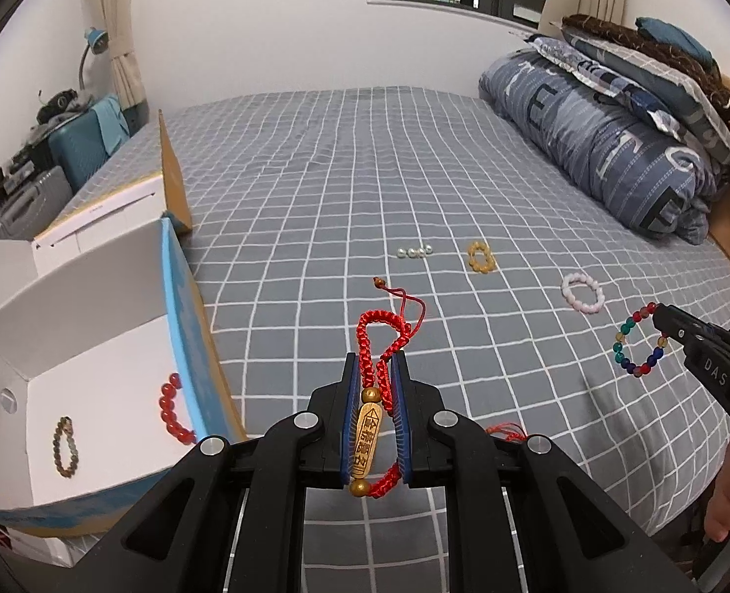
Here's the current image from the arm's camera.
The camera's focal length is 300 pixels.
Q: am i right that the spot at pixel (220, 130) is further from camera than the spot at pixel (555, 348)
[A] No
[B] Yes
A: [B] Yes
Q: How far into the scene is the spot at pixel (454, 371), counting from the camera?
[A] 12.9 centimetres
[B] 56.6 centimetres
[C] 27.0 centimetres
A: [C] 27.0 centimetres
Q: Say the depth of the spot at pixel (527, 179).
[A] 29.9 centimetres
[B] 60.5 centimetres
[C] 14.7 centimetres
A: [B] 60.5 centimetres
